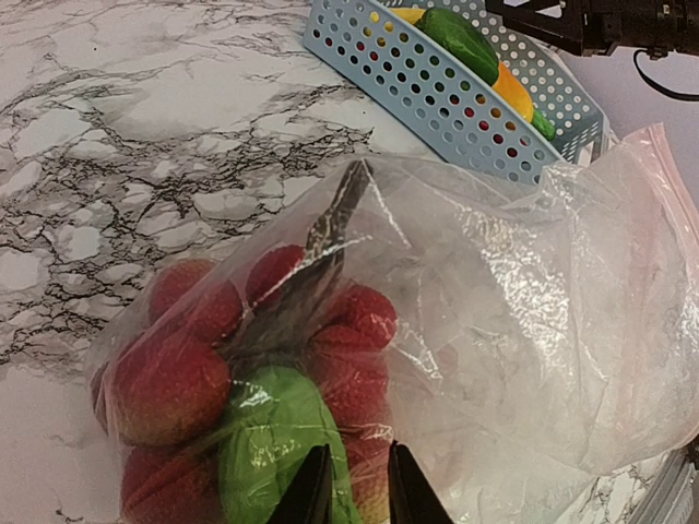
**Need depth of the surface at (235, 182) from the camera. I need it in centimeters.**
22.1

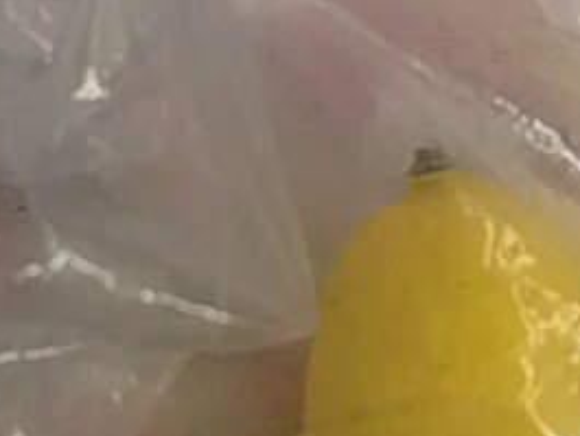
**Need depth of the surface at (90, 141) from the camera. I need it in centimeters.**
10.9

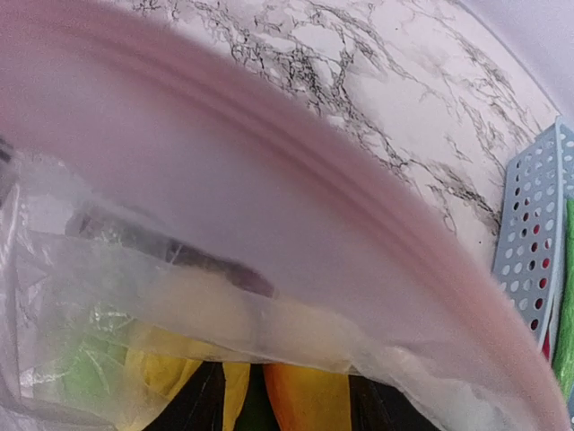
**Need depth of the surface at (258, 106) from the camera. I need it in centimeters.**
24.8

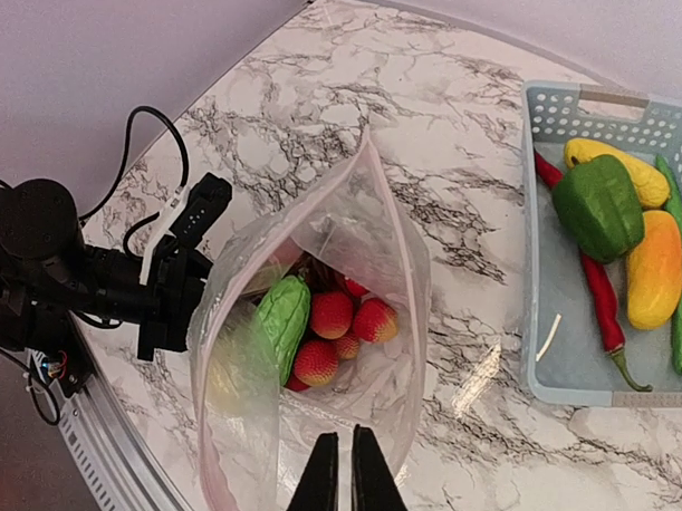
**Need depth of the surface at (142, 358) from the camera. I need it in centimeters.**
26.2

